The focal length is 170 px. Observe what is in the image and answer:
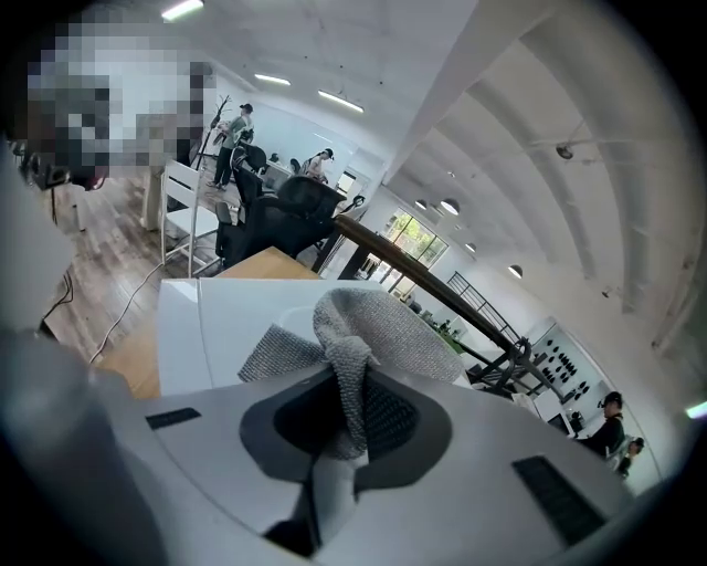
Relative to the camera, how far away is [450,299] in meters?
0.817

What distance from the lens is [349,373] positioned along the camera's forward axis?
85 mm

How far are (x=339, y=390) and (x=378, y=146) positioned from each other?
5.563 metres

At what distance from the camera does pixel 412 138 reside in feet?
5.769

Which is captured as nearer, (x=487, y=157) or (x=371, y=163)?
(x=487, y=157)

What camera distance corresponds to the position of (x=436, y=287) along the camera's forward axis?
0.800 metres

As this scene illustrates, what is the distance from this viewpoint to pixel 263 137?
13.010 ft

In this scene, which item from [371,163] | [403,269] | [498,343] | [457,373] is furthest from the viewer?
[371,163]

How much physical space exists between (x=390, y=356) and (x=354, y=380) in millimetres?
33

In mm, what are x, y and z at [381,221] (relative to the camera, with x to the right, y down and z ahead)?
(1188, -2376, 6323)

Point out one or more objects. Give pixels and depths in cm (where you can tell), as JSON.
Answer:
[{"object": "microwave", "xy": [217, 326]}, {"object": "grey cloth", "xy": [371, 333], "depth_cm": 11.3}]

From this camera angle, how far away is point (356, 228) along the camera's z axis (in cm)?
72.2

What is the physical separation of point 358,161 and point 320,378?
5636 mm

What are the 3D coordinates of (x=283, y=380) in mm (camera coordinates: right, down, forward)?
(-33, 48, 71)

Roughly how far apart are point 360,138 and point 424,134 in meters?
3.447

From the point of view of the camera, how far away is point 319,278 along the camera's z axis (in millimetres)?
704

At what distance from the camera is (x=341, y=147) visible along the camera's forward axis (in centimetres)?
409.8

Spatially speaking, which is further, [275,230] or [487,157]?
[487,157]
